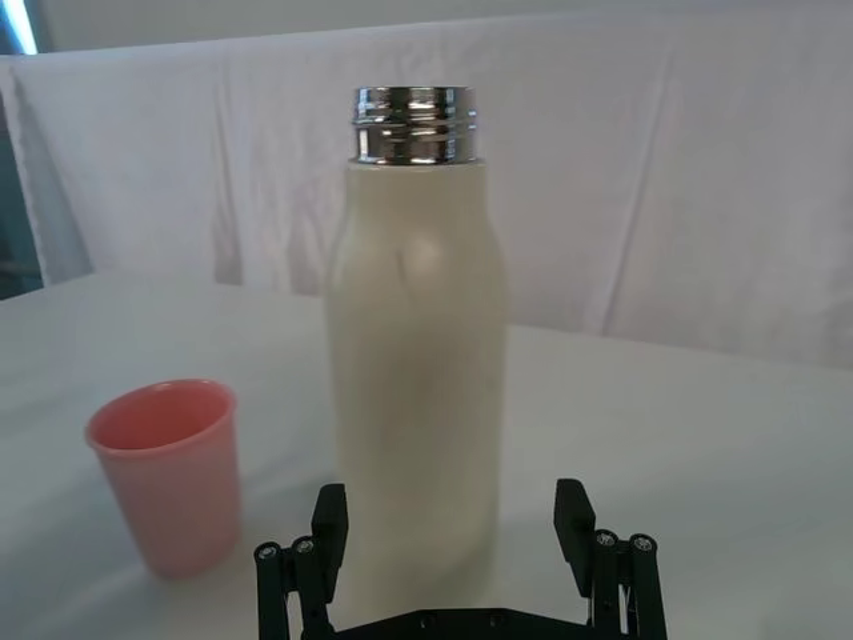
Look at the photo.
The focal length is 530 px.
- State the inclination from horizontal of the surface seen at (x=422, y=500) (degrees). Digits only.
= 89
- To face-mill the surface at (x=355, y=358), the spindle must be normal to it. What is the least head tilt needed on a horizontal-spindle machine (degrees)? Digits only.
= 0
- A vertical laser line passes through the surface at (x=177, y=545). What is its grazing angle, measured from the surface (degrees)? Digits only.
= 6
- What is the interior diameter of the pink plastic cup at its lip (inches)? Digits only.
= 2.4
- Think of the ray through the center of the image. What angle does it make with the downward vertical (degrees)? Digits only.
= 69
